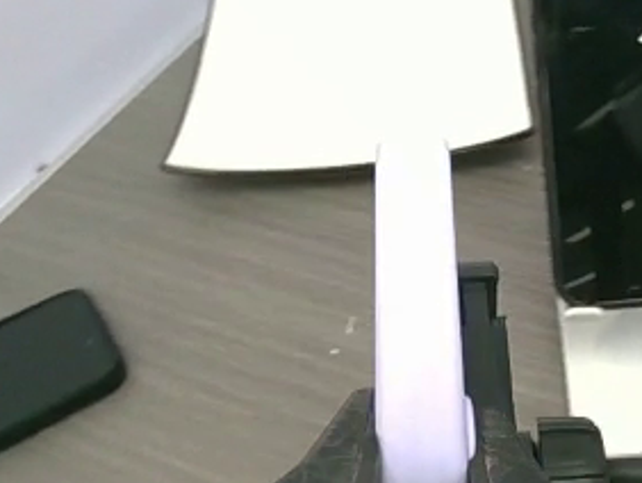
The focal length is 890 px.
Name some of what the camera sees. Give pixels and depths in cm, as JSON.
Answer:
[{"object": "black phone", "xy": [634, 99], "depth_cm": 33.2}]

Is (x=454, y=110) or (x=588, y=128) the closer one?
(x=588, y=128)

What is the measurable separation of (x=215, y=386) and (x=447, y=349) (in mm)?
331

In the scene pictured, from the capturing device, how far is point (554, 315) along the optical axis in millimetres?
423

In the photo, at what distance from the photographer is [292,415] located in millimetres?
414

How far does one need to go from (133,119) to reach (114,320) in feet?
0.591

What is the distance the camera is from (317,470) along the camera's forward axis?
0.108 metres

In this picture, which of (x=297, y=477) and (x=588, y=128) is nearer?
(x=297, y=477)

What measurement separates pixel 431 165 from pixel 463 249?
0.336 meters

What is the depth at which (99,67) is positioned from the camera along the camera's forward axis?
69.7cm

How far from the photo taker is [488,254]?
1.514 feet

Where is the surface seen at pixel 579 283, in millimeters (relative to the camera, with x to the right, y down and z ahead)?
(105, 17, 353)

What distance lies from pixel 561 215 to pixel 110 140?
0.348 meters

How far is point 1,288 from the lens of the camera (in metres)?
0.521

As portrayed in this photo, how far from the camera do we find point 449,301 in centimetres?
12.2

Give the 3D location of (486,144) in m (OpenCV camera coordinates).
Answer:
(0.092, -0.053, 0.495)

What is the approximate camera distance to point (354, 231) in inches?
19.54

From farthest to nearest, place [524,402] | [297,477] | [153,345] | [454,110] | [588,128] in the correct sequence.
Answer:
[454,110] → [153,345] → [524,402] → [588,128] → [297,477]
